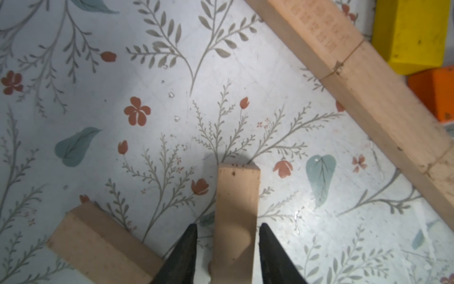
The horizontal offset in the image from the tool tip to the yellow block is 0.097 m to the right.
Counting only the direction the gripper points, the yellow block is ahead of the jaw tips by 0.038 m.
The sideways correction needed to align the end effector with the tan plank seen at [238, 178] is 0.006 m to the right.
